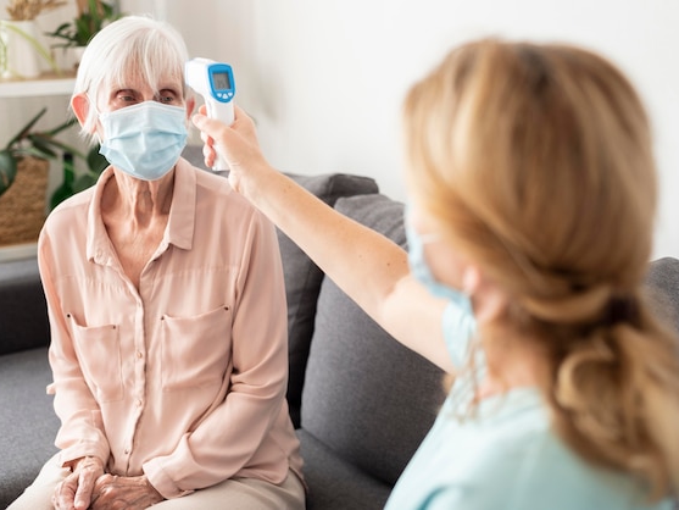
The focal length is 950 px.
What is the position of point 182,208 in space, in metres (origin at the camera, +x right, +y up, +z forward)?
(-0.29, 0.09, 1.75)

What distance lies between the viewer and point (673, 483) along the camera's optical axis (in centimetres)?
84

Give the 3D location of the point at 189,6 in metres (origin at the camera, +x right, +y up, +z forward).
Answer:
(-0.52, 0.86, 3.28)

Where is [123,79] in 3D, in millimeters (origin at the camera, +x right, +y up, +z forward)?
(-388, 315, 1708)

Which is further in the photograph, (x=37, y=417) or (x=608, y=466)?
(x=37, y=417)

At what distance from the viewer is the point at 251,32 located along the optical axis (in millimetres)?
2958

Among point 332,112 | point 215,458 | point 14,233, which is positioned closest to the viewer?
point 215,458

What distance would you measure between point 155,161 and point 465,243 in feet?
3.24

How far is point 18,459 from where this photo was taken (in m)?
2.06

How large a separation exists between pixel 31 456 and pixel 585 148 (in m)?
1.63

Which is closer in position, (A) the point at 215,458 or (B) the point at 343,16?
(A) the point at 215,458

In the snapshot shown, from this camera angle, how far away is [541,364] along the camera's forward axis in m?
0.87

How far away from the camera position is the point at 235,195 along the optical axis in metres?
1.79

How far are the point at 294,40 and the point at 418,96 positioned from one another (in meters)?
1.93

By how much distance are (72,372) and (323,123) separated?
1.14 meters

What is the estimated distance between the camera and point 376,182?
242cm

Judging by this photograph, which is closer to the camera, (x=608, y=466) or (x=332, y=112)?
(x=608, y=466)

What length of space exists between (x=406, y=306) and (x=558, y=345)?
1.45 feet

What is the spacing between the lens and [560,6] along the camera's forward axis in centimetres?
187

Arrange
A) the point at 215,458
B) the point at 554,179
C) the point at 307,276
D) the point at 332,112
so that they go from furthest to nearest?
1. the point at 332,112
2. the point at 307,276
3. the point at 215,458
4. the point at 554,179

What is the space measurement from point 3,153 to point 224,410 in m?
1.70

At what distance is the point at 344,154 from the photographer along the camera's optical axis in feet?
8.54

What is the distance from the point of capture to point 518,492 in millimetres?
861
